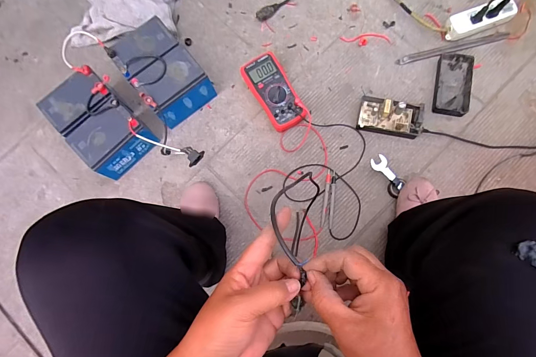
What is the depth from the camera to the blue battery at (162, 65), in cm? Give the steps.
Opposite edges: (130, 31), (194, 112)
Physical size across the line of sight ≈ 25.7 cm
Apparent size = √((194 − 130)² + (112 − 31)²) = 103 px
Focal length ≈ 300 px
Depth = focal length × physical size ÷ apparent size = 300 × 25.7 ÷ 103 = 74.9 cm
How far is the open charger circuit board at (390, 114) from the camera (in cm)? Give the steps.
Opposite edges: (358, 113), (422, 123)
Physical size across the line of sight ≈ 15.9 cm
Apparent size = √((422 − 358)² + (123 − 113)²) = 65 px
Depth = focal length × physical size ÷ apparent size = 300 × 15.9 ÷ 65 = 73.4 cm
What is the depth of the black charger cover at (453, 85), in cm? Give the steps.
Opposite edges: (457, 52), (449, 115)
Physical size across the line of sight ≈ 15.8 cm
Apparent size = √((457 − 449)² + (115 − 52)²) = 64 px
Depth = focal length × physical size ÷ apparent size = 300 × 15.8 ÷ 64 = 74.1 cm
